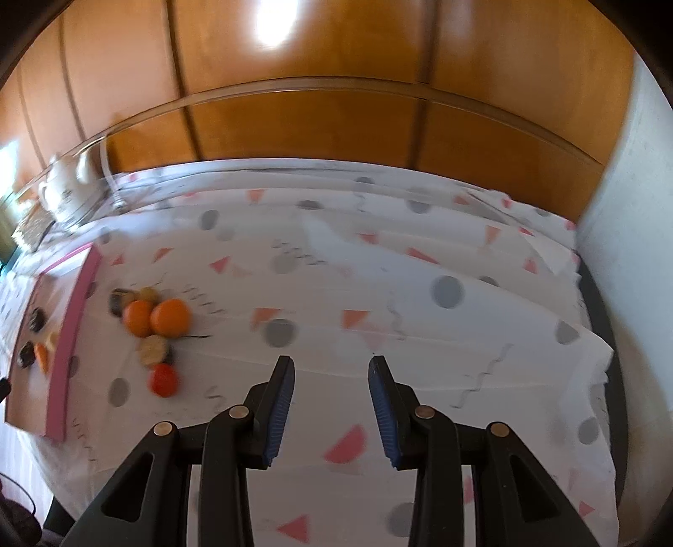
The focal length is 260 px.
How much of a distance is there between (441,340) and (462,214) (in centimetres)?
16.7

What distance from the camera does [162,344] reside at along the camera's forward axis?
19.9 centimetres

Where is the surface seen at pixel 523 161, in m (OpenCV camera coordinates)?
(0.313, -0.215, 0.292)

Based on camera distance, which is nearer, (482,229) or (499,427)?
(499,427)

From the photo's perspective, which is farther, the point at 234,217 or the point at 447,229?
the point at 234,217

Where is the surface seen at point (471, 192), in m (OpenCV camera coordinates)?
(0.218, -0.157, 0.337)

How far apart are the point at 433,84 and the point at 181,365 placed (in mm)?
458

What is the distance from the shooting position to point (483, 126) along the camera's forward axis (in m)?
0.274

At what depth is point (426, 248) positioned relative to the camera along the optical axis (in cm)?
28.6

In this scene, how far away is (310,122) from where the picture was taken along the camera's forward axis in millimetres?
334

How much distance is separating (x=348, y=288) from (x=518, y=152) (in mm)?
356

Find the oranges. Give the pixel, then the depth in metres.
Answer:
[170,318], 0.208 metres

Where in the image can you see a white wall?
(623, 202)

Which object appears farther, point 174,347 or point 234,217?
point 234,217

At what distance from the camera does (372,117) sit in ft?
1.027

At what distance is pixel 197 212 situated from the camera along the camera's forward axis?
0.322 meters

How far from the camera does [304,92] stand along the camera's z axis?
0.965 ft

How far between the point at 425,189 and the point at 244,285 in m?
0.299

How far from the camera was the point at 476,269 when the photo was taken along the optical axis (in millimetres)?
274

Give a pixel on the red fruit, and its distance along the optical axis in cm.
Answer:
[164, 380], 18.1 cm
